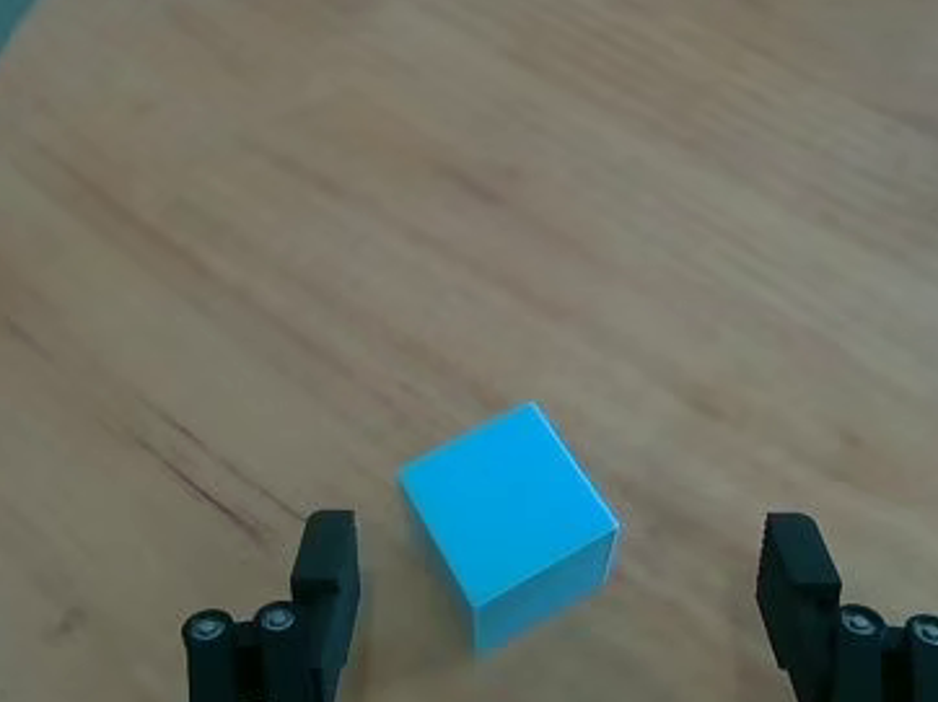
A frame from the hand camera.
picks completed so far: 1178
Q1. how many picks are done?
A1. 1178 picks have been completed so far.

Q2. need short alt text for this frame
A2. Open gripper over a wooden surface

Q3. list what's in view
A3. A blue cube, a wooden surface, two black gripper fingers and a bit of teal in the top left corner.

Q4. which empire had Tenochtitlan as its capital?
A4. The Aztec Empire

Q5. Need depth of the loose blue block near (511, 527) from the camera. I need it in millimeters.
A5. About 180 mm.

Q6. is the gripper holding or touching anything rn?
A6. No, nothing

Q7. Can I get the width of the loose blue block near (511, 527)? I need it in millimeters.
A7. About 31 mm.

